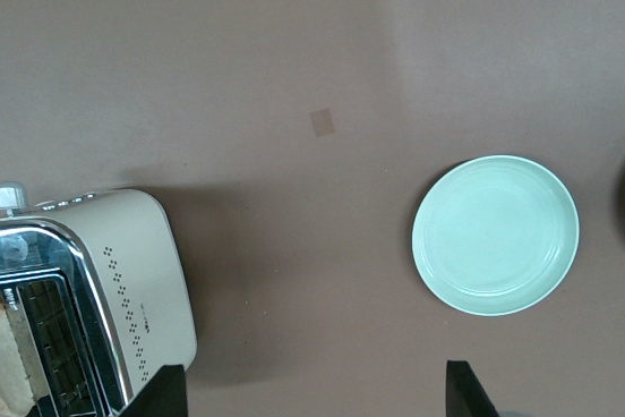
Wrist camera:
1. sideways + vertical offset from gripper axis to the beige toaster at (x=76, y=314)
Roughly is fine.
23 cm left and 5 cm down.
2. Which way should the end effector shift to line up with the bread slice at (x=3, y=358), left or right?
Left.
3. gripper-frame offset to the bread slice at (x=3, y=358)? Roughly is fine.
28 cm left, 9 cm down and 20 cm forward.
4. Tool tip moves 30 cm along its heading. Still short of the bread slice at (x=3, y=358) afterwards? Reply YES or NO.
NO.
